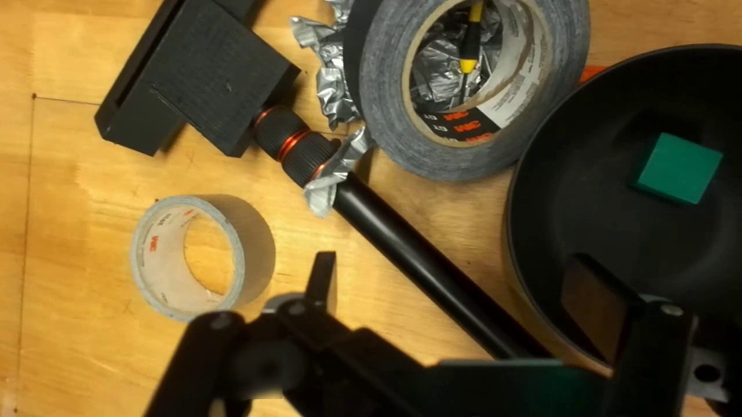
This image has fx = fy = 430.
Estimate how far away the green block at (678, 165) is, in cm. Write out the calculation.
True span ≈ 3.4 cm
Endpoints: (667, 197), (688, 140)
Apparent span = √((688 − 667)² + (197 − 140)²) = 61 px
Depth = focal length × true span / apparent span = 430 × 3.4 / 61 = 24.0 cm
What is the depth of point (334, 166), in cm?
27.3
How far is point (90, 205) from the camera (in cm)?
39.3
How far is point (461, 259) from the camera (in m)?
0.31
